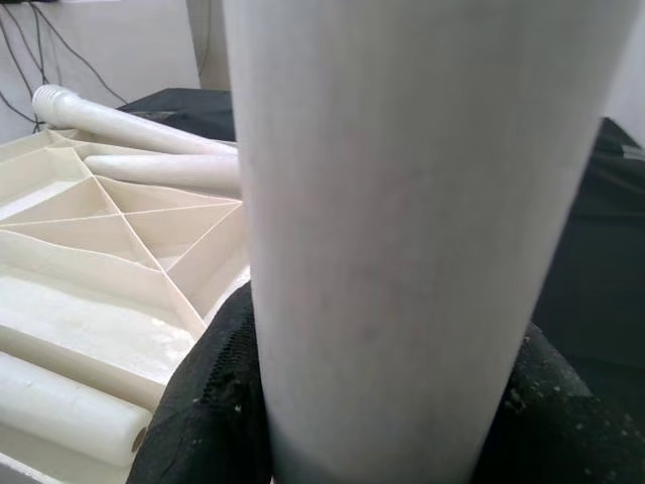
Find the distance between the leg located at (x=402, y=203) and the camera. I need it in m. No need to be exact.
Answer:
I'd estimate 0.05 metres.
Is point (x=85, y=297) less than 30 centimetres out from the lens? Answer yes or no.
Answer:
Yes.
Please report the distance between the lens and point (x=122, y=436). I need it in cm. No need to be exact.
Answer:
That's 15 centimetres.
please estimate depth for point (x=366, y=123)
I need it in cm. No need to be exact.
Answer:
The depth is 4 centimetres.
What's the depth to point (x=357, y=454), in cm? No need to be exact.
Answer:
Estimated at 5 centimetres.
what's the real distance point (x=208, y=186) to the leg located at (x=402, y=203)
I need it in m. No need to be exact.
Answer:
approx 0.32 metres
